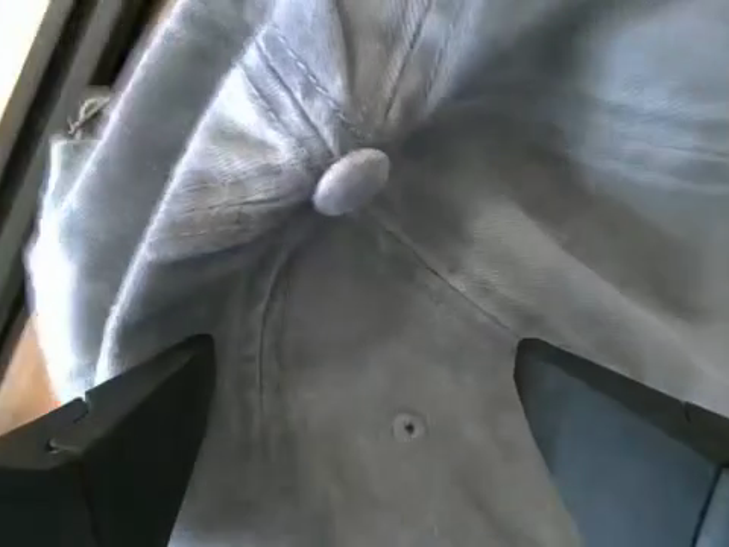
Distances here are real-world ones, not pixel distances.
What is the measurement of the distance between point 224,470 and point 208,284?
1.70 inches

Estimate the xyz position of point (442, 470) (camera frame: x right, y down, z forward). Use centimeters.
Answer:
(2.1, 5.2, 13.2)

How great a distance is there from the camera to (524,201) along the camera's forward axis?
0.450 feet

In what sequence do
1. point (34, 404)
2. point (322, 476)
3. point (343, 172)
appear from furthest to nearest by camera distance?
point (34, 404)
point (322, 476)
point (343, 172)

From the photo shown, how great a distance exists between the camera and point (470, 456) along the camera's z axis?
0.435ft

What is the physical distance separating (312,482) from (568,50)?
130 mm

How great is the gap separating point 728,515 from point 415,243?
3.32 inches

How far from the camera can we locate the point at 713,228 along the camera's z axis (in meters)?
0.144

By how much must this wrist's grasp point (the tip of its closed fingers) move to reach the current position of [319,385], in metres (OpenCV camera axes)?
(-0.014, 0.008, 0.014)

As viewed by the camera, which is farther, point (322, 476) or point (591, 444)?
point (322, 476)

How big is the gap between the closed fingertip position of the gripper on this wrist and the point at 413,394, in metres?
0.026

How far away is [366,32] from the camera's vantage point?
0.300ft

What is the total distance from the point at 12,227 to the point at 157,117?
8.9 cm

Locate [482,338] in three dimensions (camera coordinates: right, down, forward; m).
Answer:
(0.031, 0.017, 0.135)

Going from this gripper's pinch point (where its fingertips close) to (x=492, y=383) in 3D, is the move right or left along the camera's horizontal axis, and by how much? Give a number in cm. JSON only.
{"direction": "right", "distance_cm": 3.2}

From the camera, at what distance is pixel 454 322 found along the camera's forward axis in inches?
5.25

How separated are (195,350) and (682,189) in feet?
0.450

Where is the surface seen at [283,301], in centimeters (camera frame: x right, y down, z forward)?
(-2.0, 0.7, 11.8)

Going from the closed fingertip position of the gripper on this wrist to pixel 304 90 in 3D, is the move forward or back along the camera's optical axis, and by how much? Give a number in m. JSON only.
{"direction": "back", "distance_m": 0.020}

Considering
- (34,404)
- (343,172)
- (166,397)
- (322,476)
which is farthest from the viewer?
(34,404)

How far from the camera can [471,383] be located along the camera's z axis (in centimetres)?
13.4

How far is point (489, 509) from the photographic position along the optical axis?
0.133 m

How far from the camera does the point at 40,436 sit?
5.8cm

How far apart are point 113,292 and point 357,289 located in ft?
0.189

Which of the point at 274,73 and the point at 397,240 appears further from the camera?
the point at 397,240

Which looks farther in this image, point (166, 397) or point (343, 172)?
point (343, 172)

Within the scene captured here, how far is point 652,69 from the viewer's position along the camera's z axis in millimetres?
139
